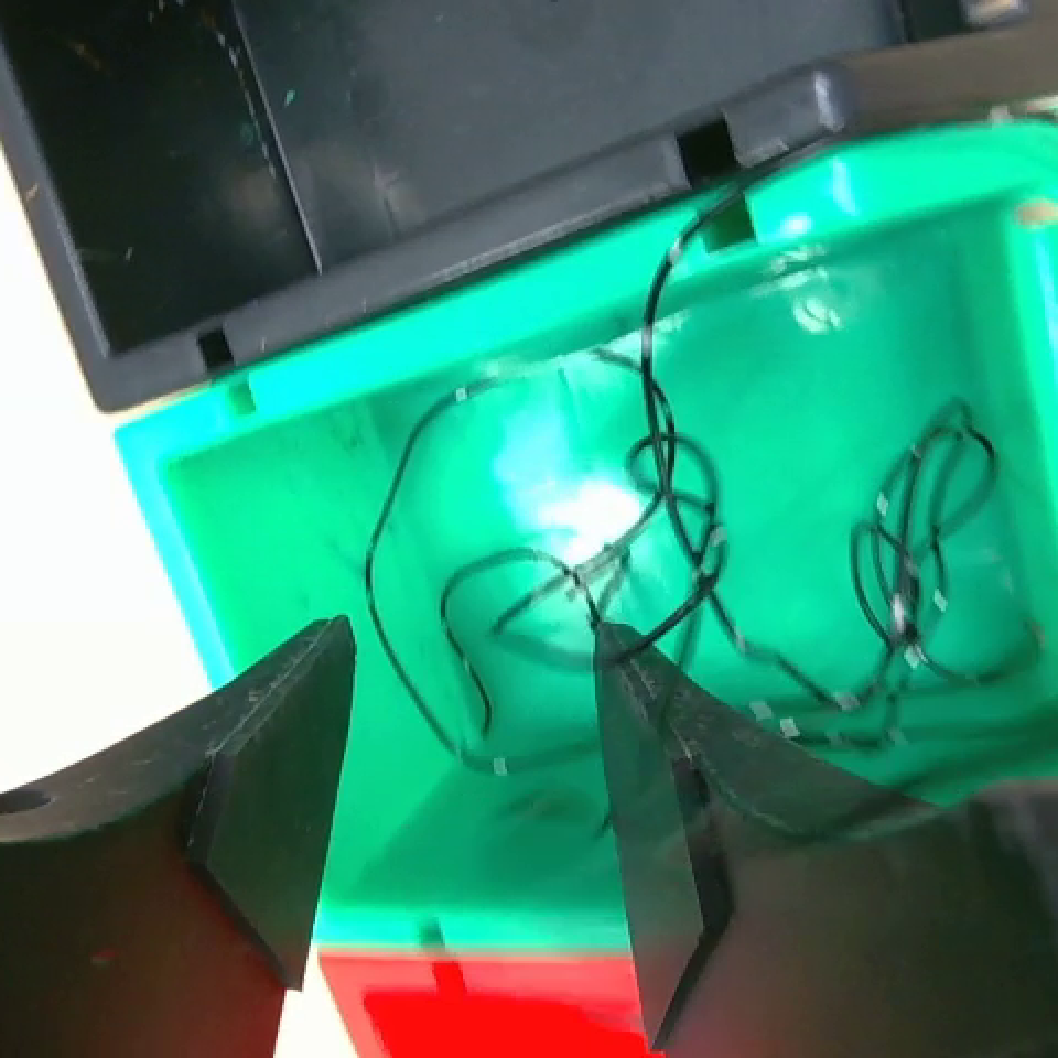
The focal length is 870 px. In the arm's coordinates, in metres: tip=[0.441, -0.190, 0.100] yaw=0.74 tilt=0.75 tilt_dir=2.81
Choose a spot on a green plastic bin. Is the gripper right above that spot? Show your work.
Green plastic bin: pixel (911, 274)
Spot straight below the gripper: (602, 539)
Gap right in the picture ≈ 0.064 m
Gap up in the picture ≈ 0.062 m
Picture right, in the arm's axes = (cos(yaw), sin(yaw)) = (cos(0.74), sin(0.74)) = (0.738, 0.674)
Picture up, in the arm's axes = (-sin(yaw), cos(yaw)) = (-0.674, 0.738)
Move = gap right · picture right + gap up · picture up = 0.064 · (0.738, 0.674) + 0.062 · (-0.674, 0.738) = (0.005, 0.089) m
Target = tip + move = (0.441, -0.190) + (0.005, 0.089) = (0.446, -0.101) m
Distance to move = √(0.005² + 0.089²) = 0.089 m
Lined up (within 0.02 m)? 0.089 ≥ 0.02, so no
